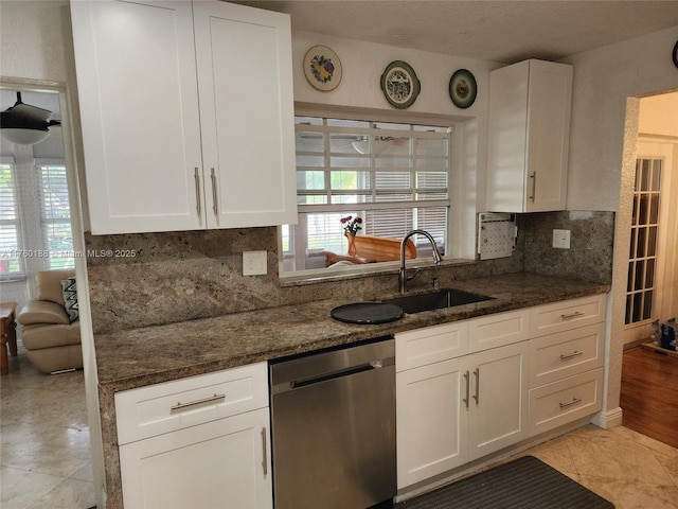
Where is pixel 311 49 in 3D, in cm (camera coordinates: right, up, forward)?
(-14, 106, 221)

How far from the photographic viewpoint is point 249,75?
1.78 m

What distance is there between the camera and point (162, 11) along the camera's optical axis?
1598 mm

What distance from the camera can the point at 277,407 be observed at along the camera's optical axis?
65.6 inches

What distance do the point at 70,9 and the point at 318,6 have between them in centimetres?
98

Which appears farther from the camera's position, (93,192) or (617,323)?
(617,323)

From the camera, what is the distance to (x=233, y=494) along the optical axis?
63.6 inches

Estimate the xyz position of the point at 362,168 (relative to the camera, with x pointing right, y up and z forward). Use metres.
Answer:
(0.15, 0.53, 2.63)

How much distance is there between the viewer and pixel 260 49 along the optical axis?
1.79 metres

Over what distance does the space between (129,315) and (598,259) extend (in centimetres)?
272

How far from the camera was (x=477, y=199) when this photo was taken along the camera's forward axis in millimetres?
2887

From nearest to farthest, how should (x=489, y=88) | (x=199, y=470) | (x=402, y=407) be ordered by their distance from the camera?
(x=199, y=470) → (x=402, y=407) → (x=489, y=88)

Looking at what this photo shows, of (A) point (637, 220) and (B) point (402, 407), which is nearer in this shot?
(B) point (402, 407)

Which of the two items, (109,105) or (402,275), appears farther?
(402,275)

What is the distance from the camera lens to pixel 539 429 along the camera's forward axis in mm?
2504

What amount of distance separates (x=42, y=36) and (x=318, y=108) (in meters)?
1.26

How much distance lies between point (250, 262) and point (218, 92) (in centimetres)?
83

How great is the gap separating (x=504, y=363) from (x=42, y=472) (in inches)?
103

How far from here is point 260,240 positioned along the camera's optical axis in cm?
219

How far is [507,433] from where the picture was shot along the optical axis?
7.79ft

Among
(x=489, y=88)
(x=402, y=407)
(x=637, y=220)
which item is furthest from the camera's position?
(x=637, y=220)

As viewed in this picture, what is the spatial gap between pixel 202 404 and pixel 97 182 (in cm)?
89

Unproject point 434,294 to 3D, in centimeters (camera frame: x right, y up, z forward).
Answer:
(60, -25, 266)
